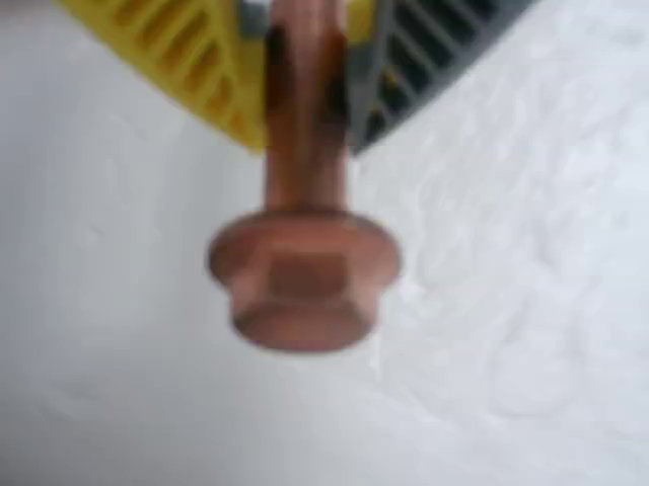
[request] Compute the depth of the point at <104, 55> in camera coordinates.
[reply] 14.2cm.
